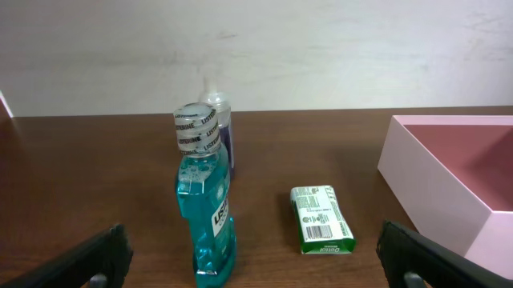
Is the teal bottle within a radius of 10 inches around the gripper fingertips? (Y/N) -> Y
